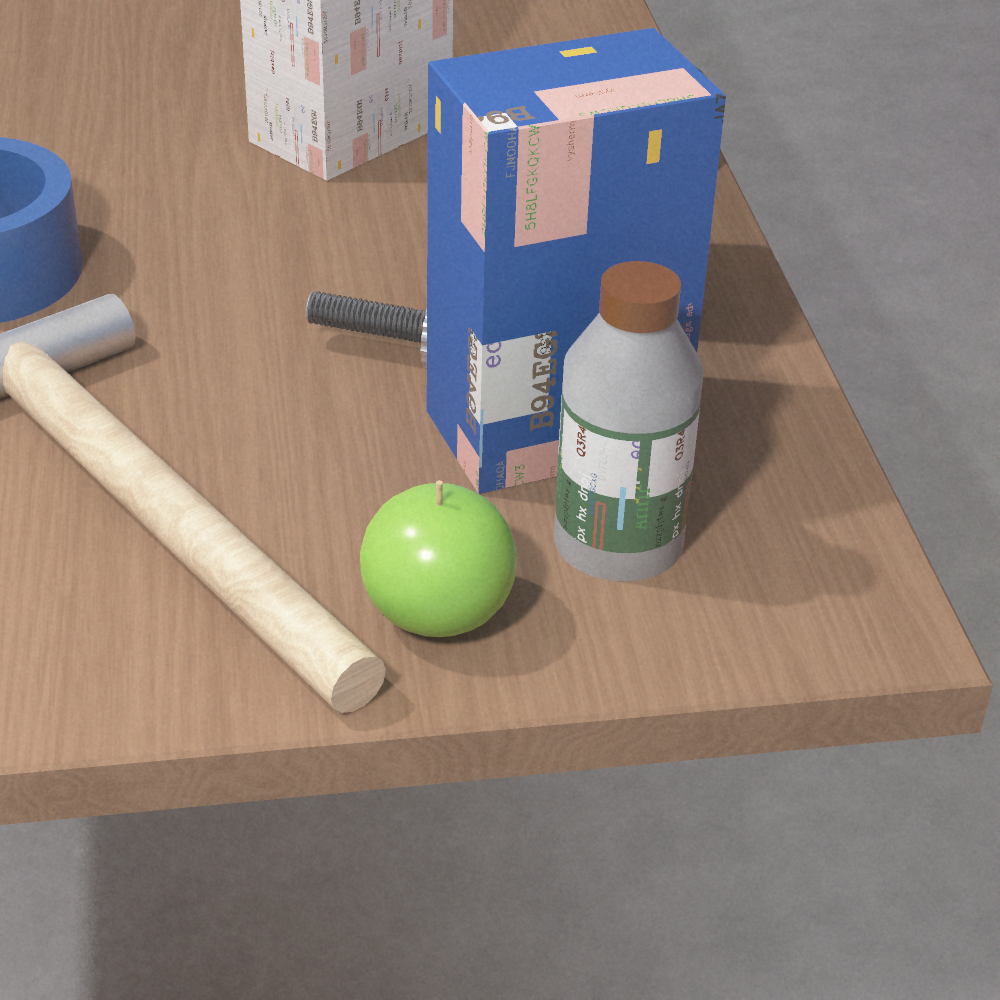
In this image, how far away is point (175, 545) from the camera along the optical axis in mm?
747

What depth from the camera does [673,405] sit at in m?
0.710

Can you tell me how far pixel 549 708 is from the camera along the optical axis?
27.65 inches

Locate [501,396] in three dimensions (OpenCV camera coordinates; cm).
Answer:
(0.1, -4.3, 77.3)

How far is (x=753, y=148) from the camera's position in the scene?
8.037ft

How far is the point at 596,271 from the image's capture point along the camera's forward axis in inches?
29.65

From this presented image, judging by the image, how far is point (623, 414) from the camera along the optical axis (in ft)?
2.326

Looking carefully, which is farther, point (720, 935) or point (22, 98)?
point (720, 935)

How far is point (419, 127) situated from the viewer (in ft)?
3.438

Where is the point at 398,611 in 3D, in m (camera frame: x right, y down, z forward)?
(-0.038, 0.042, 0.706)

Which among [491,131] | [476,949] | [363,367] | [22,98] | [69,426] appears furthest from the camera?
[476,949]

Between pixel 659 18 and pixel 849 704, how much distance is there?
2.190 m

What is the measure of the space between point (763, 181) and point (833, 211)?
4.21 inches

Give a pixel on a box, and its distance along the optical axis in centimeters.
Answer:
[550, 222], 73.0 centimeters

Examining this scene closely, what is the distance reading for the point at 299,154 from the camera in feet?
3.332

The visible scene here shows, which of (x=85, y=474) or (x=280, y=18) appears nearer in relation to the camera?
(x=85, y=474)

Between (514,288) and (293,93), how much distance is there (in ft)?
1.009

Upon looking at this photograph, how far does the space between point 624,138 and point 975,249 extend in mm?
1640
